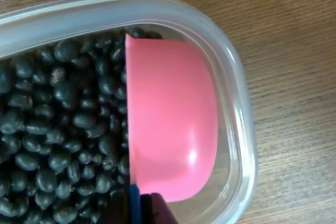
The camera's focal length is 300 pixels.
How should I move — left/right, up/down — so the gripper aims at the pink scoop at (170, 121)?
right by 1.2 cm; up by 1.5 cm

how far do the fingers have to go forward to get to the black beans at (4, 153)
3.3 cm

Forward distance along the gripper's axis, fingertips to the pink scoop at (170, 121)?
2.9 cm

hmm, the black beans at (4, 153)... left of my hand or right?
left

